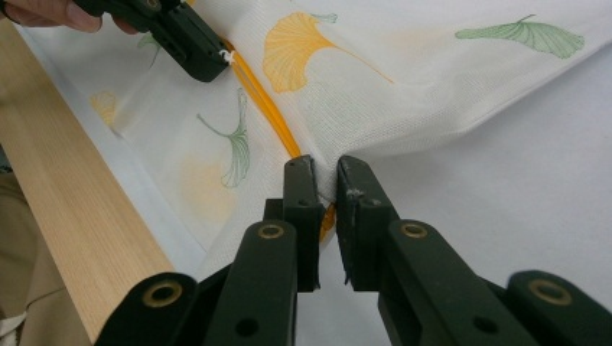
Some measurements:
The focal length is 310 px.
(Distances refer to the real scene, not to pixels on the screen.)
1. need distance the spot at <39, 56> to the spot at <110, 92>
12.1cm.
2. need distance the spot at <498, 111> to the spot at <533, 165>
3.3cm.
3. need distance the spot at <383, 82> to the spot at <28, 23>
20.7cm.
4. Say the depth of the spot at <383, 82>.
14.0cm.
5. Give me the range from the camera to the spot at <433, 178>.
15.9cm.
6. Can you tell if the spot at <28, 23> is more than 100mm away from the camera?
Yes.
